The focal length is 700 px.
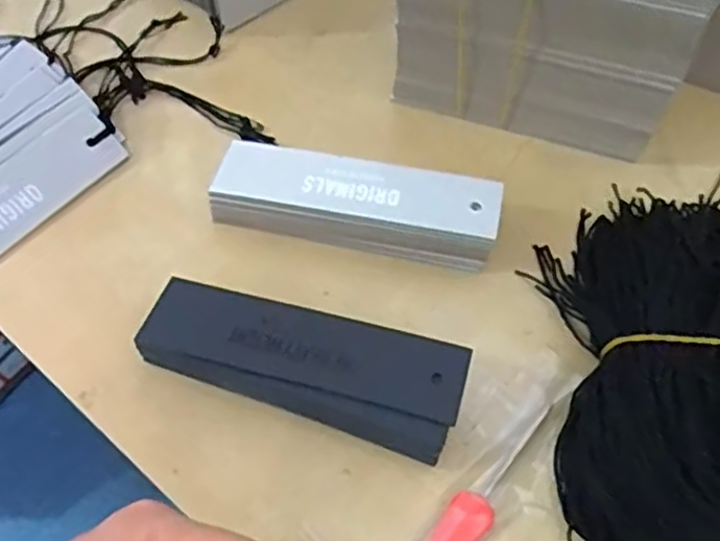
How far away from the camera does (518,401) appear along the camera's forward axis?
0.280 metres

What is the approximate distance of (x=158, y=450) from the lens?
0.911ft

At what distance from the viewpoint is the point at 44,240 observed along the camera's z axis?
332 millimetres

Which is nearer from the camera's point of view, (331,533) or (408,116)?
(331,533)

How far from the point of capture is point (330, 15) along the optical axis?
1.341 feet

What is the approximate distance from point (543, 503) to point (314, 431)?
9.0 centimetres

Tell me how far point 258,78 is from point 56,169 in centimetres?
11.5

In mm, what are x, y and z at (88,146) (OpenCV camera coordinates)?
(-133, -61, 344)

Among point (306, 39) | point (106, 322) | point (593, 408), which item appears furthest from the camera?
point (306, 39)

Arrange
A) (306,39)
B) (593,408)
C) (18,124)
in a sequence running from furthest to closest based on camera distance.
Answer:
(306,39), (18,124), (593,408)

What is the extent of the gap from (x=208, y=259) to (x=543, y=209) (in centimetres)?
15.9

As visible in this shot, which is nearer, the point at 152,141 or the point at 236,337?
the point at 236,337

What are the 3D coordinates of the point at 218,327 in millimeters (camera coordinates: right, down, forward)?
(-57, 23, 281)

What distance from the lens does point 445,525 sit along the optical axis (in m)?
0.252

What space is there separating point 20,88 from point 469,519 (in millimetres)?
298

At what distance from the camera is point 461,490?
261 millimetres

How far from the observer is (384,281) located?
0.310m

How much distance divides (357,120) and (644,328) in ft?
0.608

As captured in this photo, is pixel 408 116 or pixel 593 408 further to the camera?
pixel 408 116

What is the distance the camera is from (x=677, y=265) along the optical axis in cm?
26.9

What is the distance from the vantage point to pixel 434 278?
0.313 meters

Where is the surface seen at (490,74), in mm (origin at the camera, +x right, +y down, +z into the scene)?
(62, -93, 333)

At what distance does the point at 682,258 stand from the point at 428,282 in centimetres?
10.3
